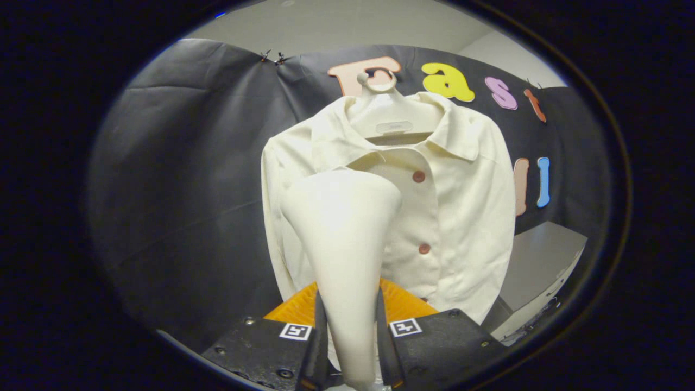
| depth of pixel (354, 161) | 18.1 centimetres |
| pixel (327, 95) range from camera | 53.7 centimetres |
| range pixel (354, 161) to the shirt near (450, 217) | 14.1 centimetres |
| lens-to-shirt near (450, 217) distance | 19.4 centimetres |
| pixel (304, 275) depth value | 20.3 centimetres |
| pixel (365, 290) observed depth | 9.9 centimetres |
